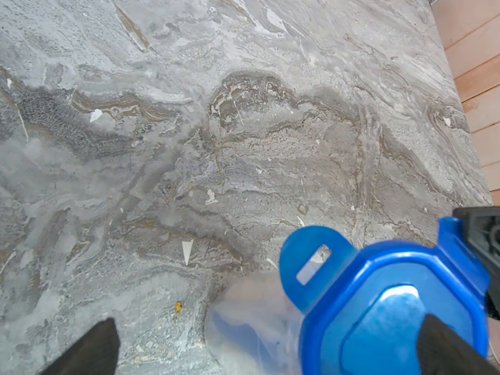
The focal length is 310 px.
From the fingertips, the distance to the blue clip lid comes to 52 mm.
